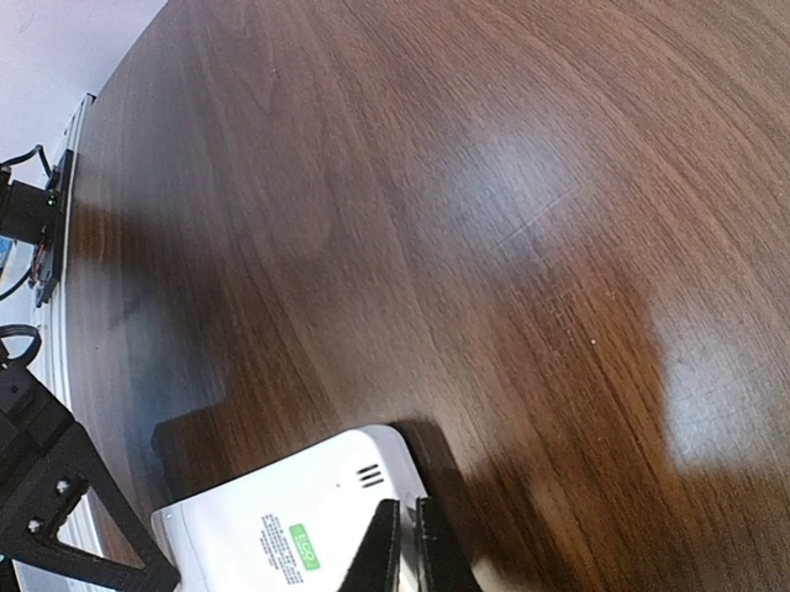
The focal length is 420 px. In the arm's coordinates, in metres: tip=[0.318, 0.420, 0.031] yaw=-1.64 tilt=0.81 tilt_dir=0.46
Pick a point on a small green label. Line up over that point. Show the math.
Small green label: at (300, 537)
Spot straight below the gripper: (439, 500)
Offset right in the picture ≈ -0.036 m
Offset up in the picture ≈ -0.013 m
Picture right, in the arm's axes = (cos(yaw), sin(yaw)) = (cos(-1.64), sin(-1.64)) = (-0.069, -0.998)
Picture up, in the arm's axes = (-sin(yaw), cos(yaw)) = (0.998, -0.069)
Move = offset right × picture right + offset up × picture up = -0.036 × (-0.069, -0.998) + (-0.013) × (0.998, -0.069) = (-0.010, 0.037) m
New position = tip + move = (0.318, 0.420) + (-0.010, 0.037) = (0.308, 0.457) m
Length of the move = √((-0.010)² + 0.037²) = 0.038 m
Lined up before the move (within 0.02 m)? 0.038 ≥ 0.02, so no
